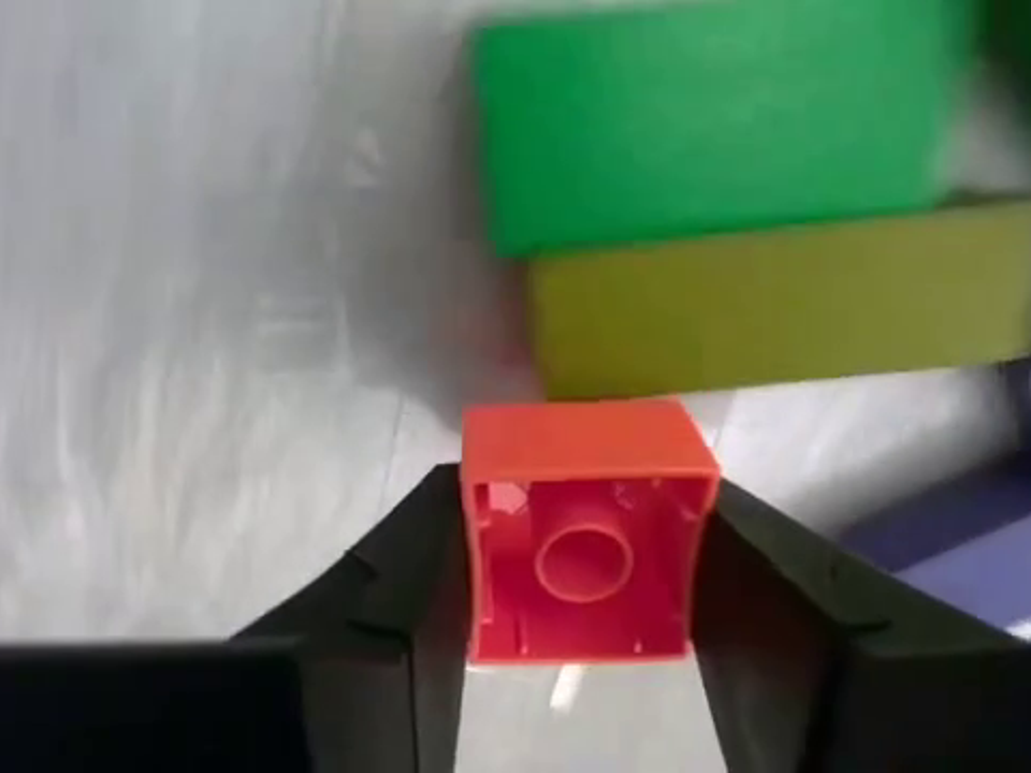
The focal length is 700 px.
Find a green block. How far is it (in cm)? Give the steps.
Location: (694, 119)
Edge pixels: (481, 140), (955, 103)
Size in the image = sqrt((955 - 481)^2 + (140 - 103)^2) = 475 px
Real size ≈ 6.0 cm
Depth = focal length * real size / size in the image = 700 * 6.0 / 475 = 8.8 cm
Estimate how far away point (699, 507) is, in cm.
8.9
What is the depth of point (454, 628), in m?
0.082
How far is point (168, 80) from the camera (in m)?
0.099
